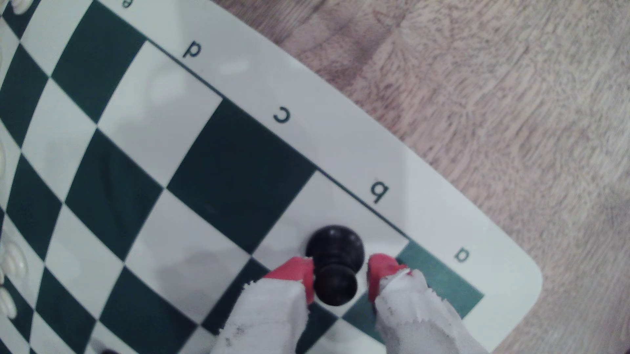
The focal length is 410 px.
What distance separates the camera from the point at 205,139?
0.123m

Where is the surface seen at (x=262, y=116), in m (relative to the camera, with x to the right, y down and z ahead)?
(-0.021, -0.021, 0.121)

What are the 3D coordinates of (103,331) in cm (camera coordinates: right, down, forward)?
(-9.9, 6.4, 13.8)

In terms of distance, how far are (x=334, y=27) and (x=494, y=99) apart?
5.6cm

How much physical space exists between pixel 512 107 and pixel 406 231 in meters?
0.055

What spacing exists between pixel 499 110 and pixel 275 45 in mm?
74

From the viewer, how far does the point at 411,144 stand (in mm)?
123

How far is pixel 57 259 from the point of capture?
0.435 feet

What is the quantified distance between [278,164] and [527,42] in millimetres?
94

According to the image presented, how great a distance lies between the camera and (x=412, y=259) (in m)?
0.128

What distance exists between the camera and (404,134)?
122 millimetres

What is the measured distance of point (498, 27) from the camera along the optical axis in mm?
114

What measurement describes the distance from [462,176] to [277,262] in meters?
0.066

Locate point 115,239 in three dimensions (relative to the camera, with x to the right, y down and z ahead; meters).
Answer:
(-0.080, 0.020, 0.130)

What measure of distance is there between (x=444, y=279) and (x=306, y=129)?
0.220 ft

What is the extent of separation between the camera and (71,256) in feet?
0.433

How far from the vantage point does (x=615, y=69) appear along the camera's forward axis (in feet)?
0.375

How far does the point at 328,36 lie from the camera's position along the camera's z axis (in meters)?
0.117
